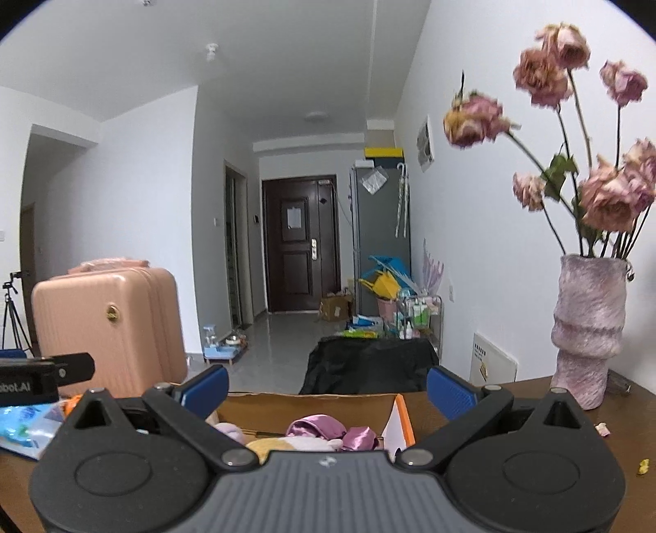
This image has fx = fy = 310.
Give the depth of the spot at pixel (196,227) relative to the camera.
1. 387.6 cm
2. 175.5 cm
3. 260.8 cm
3

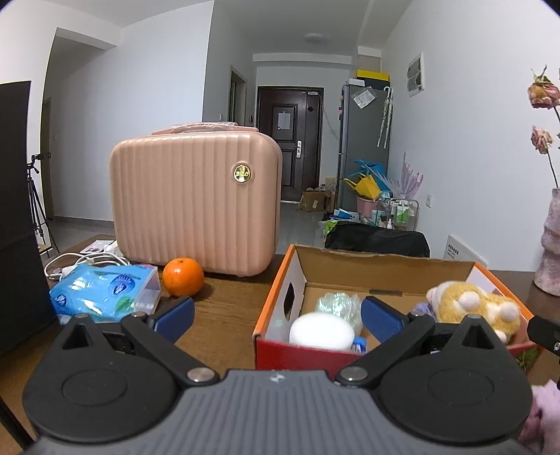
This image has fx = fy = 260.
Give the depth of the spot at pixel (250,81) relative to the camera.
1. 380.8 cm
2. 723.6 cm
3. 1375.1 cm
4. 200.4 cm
1

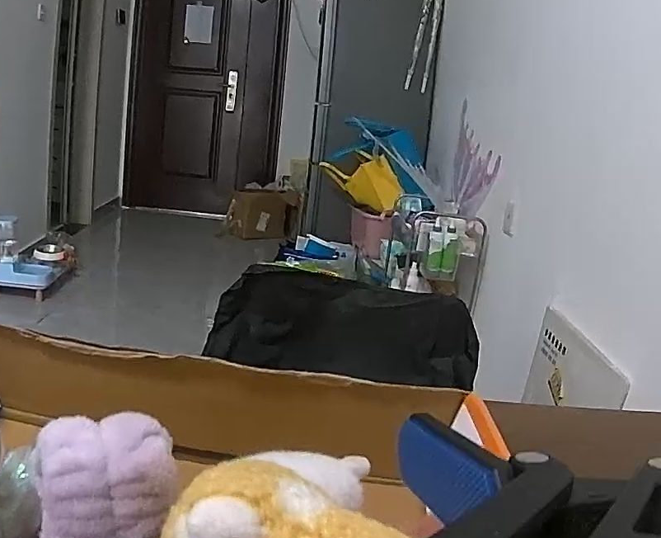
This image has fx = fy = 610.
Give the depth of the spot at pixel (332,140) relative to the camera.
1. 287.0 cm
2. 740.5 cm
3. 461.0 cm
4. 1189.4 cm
1

